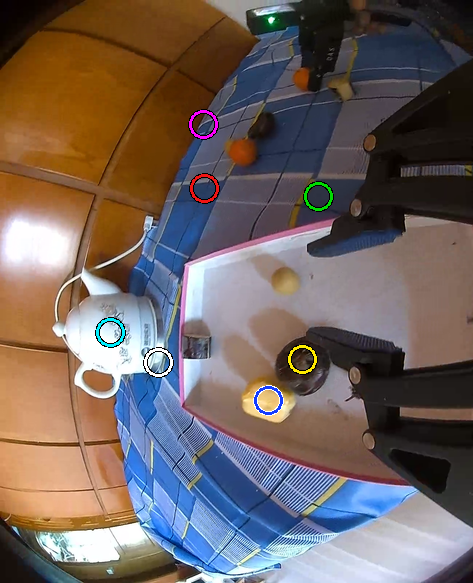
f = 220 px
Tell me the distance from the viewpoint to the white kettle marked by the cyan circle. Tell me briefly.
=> Roughly 11.5 inches.
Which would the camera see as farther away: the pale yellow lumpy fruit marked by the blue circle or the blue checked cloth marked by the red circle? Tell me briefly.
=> Farther: the blue checked cloth
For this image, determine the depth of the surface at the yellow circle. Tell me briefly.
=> Approximately 6.2 inches.
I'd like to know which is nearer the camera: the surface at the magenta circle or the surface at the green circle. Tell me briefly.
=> Going with the surface at the green circle.
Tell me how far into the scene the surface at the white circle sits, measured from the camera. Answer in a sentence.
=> I'd say 14.1 inches.
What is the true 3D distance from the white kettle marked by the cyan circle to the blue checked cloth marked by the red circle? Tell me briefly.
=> About 11.1 inches.
